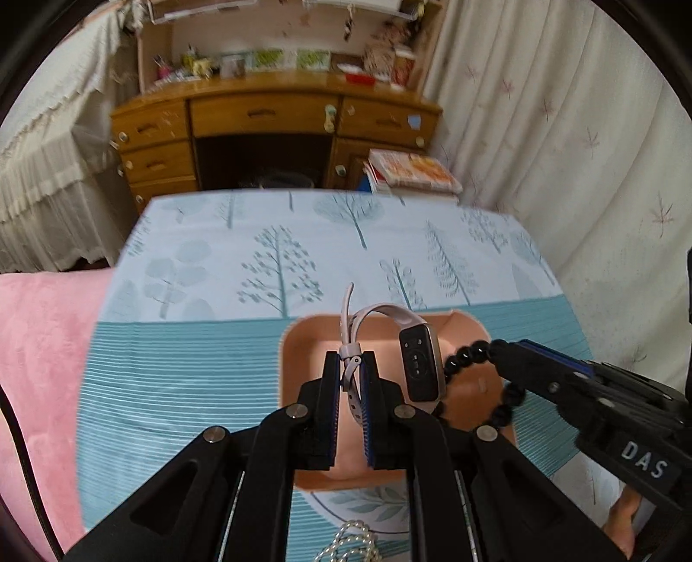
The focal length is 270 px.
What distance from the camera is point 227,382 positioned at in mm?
201

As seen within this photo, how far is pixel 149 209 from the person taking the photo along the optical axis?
1.007 feet

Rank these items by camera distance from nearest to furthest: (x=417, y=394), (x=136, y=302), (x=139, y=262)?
(x=417, y=394) < (x=136, y=302) < (x=139, y=262)

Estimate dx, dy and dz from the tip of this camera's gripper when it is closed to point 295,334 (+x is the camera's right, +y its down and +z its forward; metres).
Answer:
(-0.036, -0.004, 0.064)

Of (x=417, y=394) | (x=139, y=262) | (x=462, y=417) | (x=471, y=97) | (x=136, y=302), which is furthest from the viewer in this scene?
(x=471, y=97)

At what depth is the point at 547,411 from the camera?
0.718 feet

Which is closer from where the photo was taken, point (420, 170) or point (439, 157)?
point (420, 170)

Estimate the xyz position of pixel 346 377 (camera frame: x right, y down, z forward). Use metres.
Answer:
(0.001, 0.036, 0.111)

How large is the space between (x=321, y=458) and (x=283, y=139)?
99.5 centimetres

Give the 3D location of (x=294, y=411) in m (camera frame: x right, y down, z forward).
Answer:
(-0.016, 0.038, 0.078)

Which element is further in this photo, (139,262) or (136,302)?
(139,262)

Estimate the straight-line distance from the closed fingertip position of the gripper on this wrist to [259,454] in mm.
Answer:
76

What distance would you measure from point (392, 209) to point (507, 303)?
211 mm

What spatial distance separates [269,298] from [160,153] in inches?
34.67

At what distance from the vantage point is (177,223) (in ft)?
0.97

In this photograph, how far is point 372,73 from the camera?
0.87 metres

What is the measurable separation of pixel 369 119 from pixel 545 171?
568 millimetres

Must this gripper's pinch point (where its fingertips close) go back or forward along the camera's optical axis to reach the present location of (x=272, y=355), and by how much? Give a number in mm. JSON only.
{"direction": "forward", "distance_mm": 92}

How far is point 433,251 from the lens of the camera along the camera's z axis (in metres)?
0.33

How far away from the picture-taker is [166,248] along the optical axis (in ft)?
0.89

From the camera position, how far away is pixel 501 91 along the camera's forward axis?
49.2 cm

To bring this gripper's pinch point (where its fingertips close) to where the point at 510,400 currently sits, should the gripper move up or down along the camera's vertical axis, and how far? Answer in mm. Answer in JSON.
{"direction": "down", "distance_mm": 22}

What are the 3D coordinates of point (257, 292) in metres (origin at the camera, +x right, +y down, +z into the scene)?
(-0.087, -0.001, 0.257)

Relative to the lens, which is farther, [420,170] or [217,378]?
[420,170]

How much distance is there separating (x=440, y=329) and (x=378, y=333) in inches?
2.43

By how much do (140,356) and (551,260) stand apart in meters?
0.69

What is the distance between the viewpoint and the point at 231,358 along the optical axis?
21.4 cm
